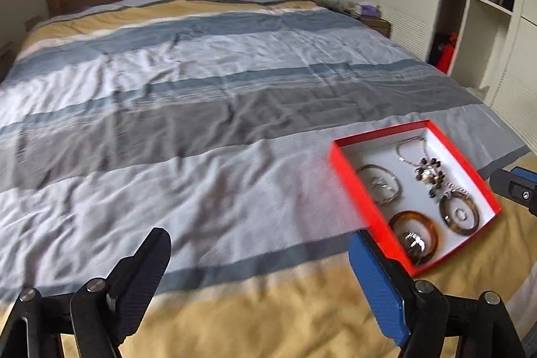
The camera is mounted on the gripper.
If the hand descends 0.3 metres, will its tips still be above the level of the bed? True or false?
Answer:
False.
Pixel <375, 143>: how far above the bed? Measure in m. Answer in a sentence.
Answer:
It's 0.016 metres up.
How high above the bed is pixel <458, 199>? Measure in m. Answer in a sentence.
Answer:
It's 0.000 metres up.
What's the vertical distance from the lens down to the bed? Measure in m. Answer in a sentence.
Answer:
The camera is at 0.258 metres.
